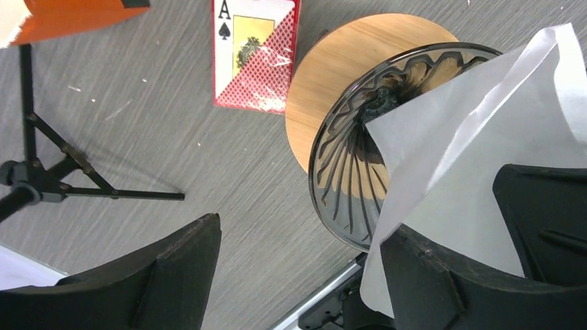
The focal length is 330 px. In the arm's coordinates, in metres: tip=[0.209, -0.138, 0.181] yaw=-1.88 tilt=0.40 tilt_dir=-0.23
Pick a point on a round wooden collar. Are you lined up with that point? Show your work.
Round wooden collar: at (380, 35)
Spot straight below the gripper: (304, 156)
Error right in the image ≈ 0.042 m
Error up in the image ≈ 0.074 m
Image right, in the arm's axes = (cos(yaw), sin(yaw)) = (cos(-1.88), sin(-1.88)) = (-0.304, -0.953)
Image up, in the arm's axes = (-sin(yaw), cos(yaw)) = (0.953, -0.304)
Move = error right · image right + error up · image up = 0.042 · (-0.304, -0.953) + 0.074 · (0.953, -0.304) = (0.058, -0.063) m
Goal = tip + move = (0.209, -0.138) + (0.058, -0.063) = (0.267, -0.201) m
Distance to move = √(0.058² + (-0.063)²) = 0.086 m
Lined up (within 0.02 m)? 0.086 ≥ 0.02, so no
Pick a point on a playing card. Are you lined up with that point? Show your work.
Playing card: at (254, 22)
Spot straight below the gripper: (304, 156)
Error right in the image ≈ -0.040 m
Error up in the image ≈ 0.080 m
Image right, in the arm's axes = (cos(yaw), sin(yaw)) = (cos(-1.88), sin(-1.88)) = (-0.304, -0.953)
Image up, in the arm's axes = (-sin(yaw), cos(yaw)) = (0.953, -0.304)
Move = error right · image right + error up · image up = -0.040 · (-0.304, -0.953) + 0.080 · (0.953, -0.304) = (0.088, 0.014) m
Goal = tip + move = (0.209, -0.138) + (0.088, 0.014) = (0.297, -0.124) m
Distance to move = √(0.088² + 0.014²) = 0.089 m
Lined up (within 0.02 m)? 0.089 ≥ 0.02, so no
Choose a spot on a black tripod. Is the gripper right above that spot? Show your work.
Black tripod: at (36, 184)
Spot straight below the gripper: (304, 156)
Error right in the image ≈ -0.223 m
Error up in the image ≈ -0.039 m
Image right, in the arm's axes = (cos(yaw), sin(yaw)) = (cos(-1.88), sin(-1.88)) = (-0.304, -0.953)
Image up, in the arm's axes = (-sin(yaw), cos(yaw)) = (0.953, -0.304)
Move = error right · image right + error up · image up = -0.223 · (-0.304, -0.953) + (-0.039) · (0.953, -0.304) = (0.031, 0.224) m
Goal = tip + move = (0.209, -0.138) + (0.031, 0.224) = (0.240, 0.086) m
Distance to move = √(0.031² + 0.224²) = 0.226 m
Lined up (within 0.02 m)? 0.226 ≥ 0.02, so no
